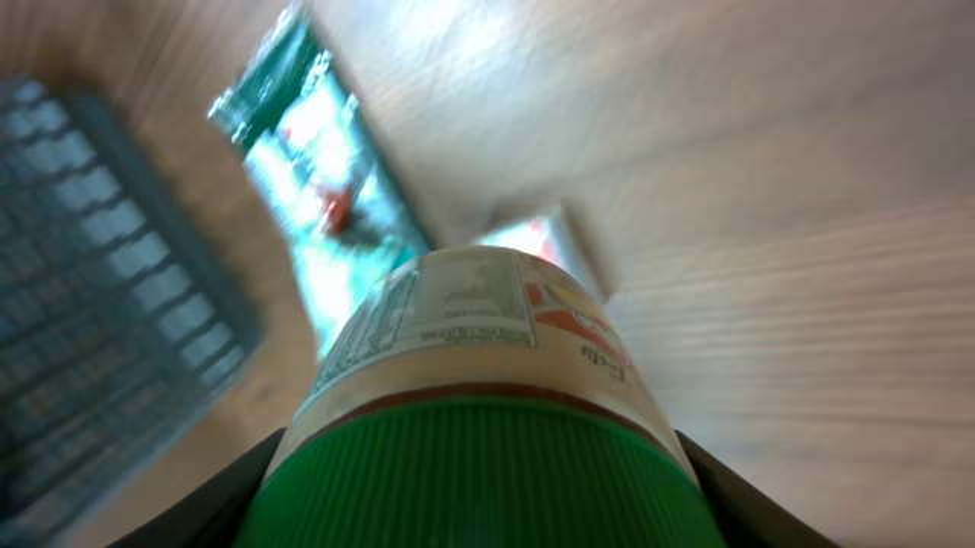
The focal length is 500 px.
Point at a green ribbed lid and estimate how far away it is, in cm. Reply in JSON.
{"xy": [381, 480], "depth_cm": 5.8}
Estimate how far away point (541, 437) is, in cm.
6.2
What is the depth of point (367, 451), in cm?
6.2
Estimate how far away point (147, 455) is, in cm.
43.8
